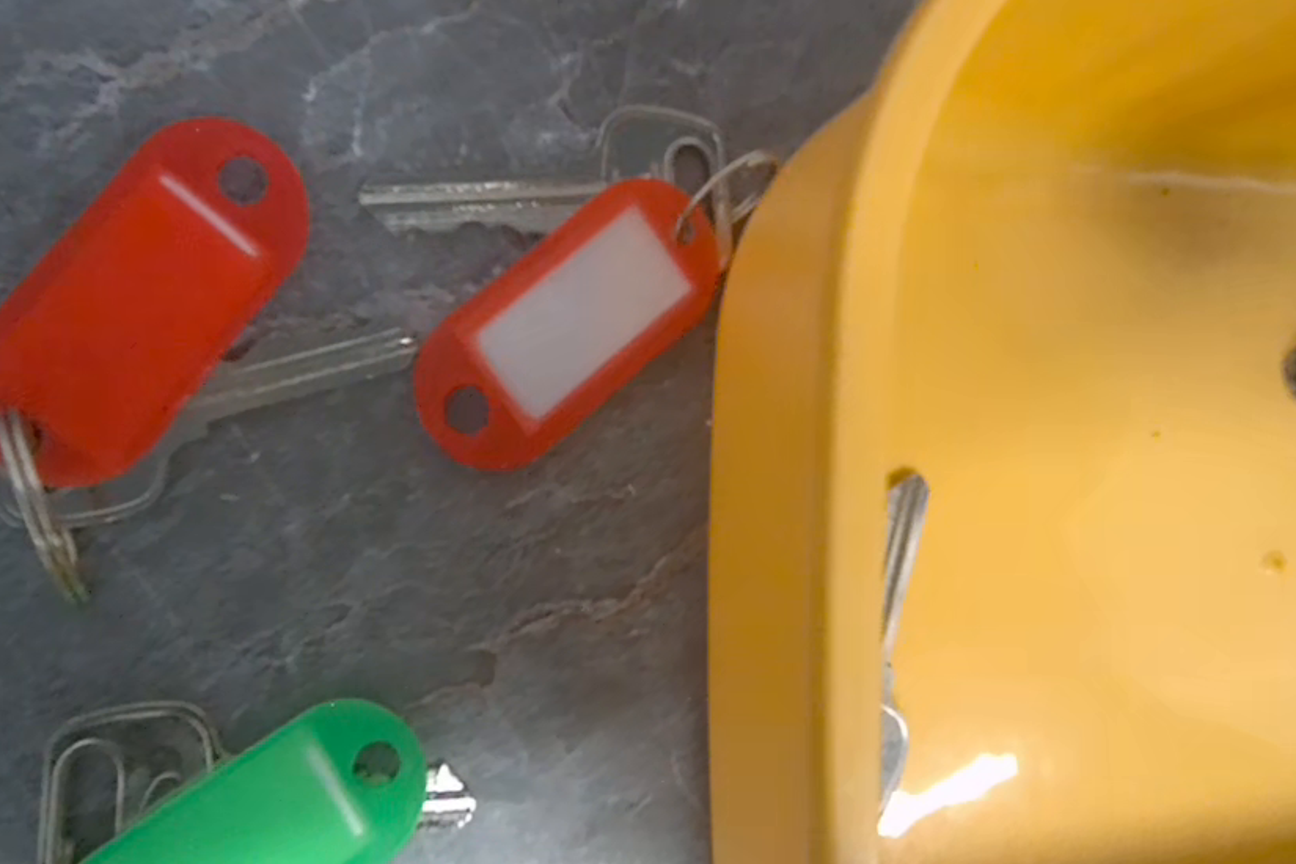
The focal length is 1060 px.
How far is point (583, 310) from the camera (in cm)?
15.0
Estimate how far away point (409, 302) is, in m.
0.145
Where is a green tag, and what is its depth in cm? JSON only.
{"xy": [294, 820], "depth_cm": 13.7}
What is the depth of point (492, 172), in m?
0.148
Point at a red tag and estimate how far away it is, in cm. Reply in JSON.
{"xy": [168, 264], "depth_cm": 13.1}
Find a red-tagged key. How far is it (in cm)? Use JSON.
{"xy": [545, 343], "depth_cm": 14.9}
